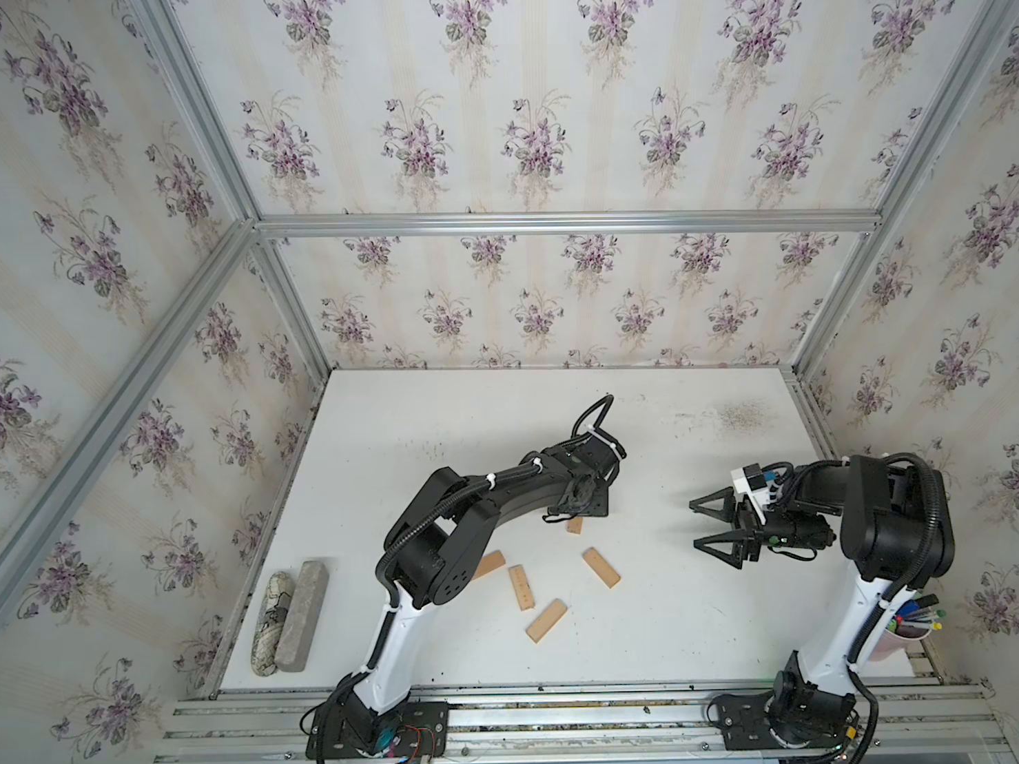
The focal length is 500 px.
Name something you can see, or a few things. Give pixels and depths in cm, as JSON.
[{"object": "wooden block", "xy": [599, 564], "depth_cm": 91.3}, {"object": "pink cup with pens", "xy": [913, 620], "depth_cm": 76.8}, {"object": "wooden block", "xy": [539, 628], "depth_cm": 83.7}, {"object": "aluminium rail frame", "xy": [915, 727], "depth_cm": 75.4}, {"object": "wooden block", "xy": [523, 593], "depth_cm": 87.3}]
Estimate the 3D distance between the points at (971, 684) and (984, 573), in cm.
18.3
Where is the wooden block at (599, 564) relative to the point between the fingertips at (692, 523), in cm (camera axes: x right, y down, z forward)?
-14.8, 8.8, 6.8
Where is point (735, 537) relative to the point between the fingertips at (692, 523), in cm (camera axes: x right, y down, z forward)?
4.5, 0.5, -7.5
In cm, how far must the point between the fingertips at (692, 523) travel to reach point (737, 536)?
8.9
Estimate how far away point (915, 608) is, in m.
0.756
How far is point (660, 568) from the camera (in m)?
0.912
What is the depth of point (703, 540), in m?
0.793
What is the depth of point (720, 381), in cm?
123.4
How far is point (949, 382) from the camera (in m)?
0.856
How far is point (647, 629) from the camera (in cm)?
84.8
